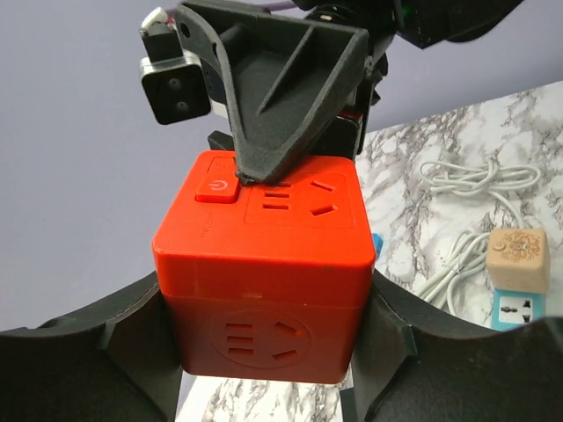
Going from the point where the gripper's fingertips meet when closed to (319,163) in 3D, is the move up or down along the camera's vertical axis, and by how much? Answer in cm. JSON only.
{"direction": "up", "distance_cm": 3.8}

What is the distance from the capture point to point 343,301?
3.71 inches

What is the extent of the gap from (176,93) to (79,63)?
1.567 feet

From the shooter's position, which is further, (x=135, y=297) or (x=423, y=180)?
(x=423, y=180)

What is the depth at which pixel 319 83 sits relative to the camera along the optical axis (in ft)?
0.46

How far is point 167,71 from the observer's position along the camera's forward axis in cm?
22.2

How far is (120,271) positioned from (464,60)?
783 millimetres

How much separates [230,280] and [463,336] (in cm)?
5.5

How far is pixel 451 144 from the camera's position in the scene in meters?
0.69

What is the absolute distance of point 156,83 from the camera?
225mm

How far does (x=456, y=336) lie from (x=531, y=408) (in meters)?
0.02

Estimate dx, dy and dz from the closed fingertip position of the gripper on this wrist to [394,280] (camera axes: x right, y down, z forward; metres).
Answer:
(0.190, 0.090, 0.422)

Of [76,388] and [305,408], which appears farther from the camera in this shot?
[305,408]

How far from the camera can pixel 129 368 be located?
0.259 ft

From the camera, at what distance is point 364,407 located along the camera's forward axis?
0.10m

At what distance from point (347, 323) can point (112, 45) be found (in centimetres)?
70.3

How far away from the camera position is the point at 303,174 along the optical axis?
11.9 cm

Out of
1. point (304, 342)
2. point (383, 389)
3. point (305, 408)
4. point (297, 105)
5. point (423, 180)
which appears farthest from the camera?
point (423, 180)

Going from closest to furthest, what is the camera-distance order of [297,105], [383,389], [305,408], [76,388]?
[76,388], [383,389], [297,105], [305,408]

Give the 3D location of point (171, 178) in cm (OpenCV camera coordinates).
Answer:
(-23.2, -7.6, 70.6)

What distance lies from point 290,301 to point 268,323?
12 millimetres

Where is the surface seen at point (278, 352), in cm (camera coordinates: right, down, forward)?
(-0.2, 4.3, 10.9)

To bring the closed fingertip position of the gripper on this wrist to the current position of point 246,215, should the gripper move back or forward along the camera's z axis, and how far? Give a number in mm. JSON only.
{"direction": "back", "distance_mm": 49}

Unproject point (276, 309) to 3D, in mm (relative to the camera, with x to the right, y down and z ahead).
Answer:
(-2, 27, 97)

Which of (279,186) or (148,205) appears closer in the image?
(279,186)

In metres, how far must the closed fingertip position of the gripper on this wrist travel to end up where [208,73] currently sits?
0.13

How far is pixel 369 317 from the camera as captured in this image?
0.09 metres
